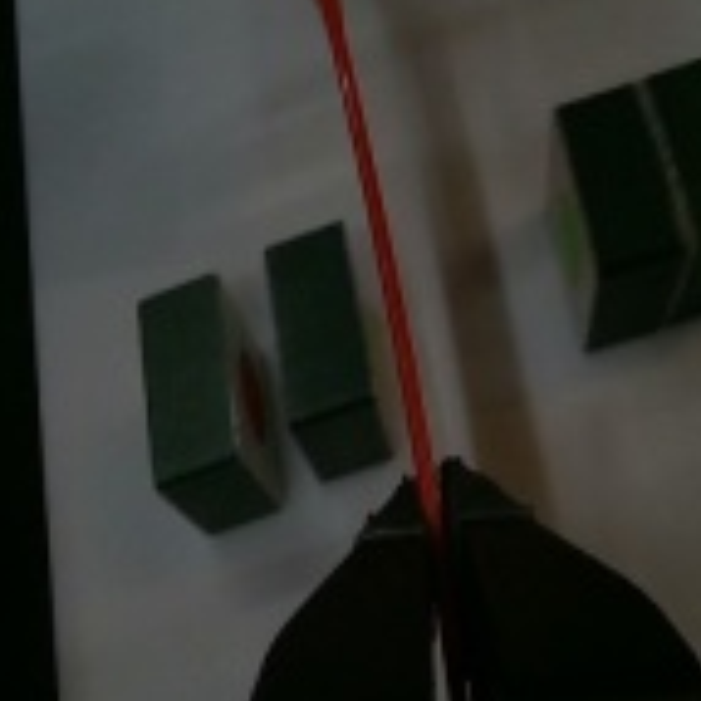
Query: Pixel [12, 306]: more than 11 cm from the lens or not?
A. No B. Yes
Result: B
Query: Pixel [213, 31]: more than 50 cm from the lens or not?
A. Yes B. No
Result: B
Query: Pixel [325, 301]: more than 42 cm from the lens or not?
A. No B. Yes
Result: A
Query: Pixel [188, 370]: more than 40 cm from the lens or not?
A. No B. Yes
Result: A
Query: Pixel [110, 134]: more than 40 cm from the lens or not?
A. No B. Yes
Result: A
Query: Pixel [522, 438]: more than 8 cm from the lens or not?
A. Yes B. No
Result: A
